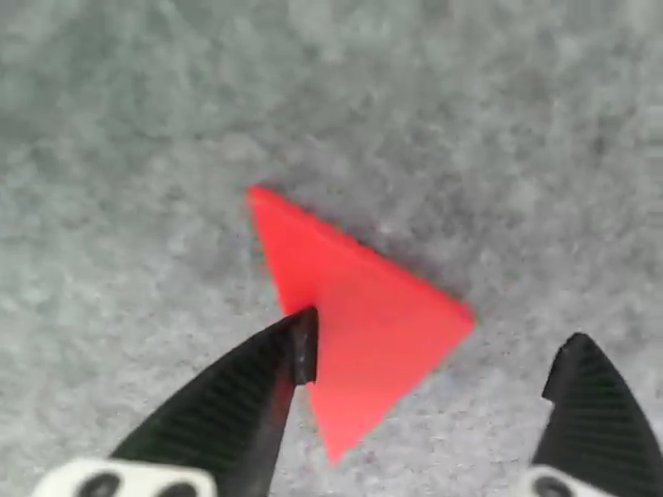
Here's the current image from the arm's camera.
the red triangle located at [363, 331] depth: 12.3 cm.
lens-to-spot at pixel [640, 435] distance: 8.3 cm.
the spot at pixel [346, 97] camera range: 10.0 cm.
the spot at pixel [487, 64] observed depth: 10.0 cm.
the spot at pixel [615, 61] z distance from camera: 10.3 cm.
